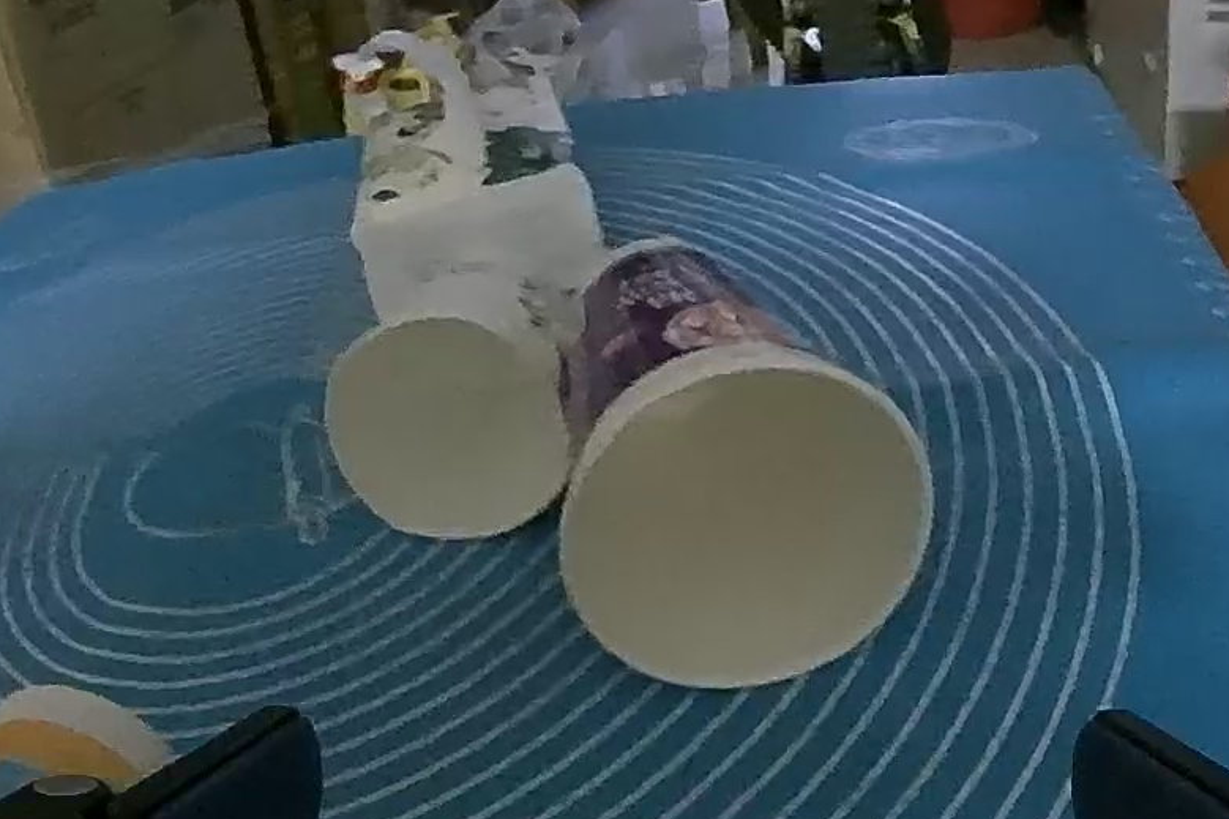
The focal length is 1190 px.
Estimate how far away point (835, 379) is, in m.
0.24
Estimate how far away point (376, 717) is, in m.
0.28
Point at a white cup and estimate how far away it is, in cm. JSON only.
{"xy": [448, 422], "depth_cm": 31.2}
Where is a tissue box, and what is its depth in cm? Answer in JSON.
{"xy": [474, 216], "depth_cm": 41.9}
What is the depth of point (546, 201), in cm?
42.3
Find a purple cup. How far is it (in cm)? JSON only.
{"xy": [734, 477], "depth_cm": 24.7}
